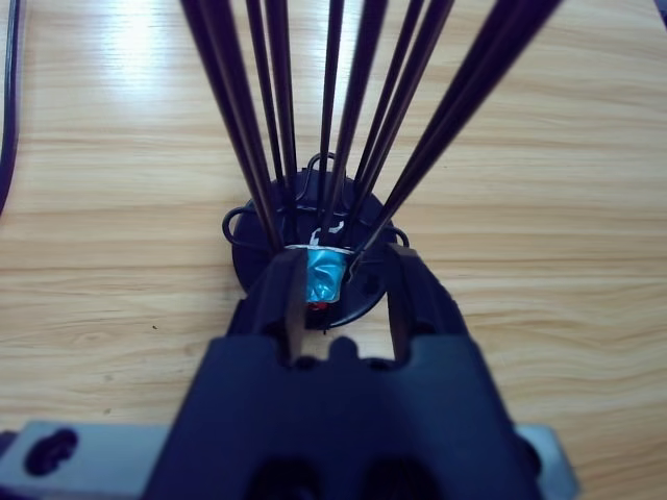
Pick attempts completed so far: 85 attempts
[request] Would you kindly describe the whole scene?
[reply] A dark gripper reaches over a light wood-grain surface with its two jaws open. Ahead of it is a round black base with several thin dark rods rising from it, and a small shiny blue item sits between the jaws. Part of a dark cable runs along the left edge.
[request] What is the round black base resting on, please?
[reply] The round black base is resting on a surface with a light wood grain.
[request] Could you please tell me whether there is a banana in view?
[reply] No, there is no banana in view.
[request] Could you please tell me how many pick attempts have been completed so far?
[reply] 85 attempts
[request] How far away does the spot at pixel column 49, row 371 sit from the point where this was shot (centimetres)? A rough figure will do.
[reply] 18
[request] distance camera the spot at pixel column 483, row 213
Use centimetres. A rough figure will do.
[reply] 24
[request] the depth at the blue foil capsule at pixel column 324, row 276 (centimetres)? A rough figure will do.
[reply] 14
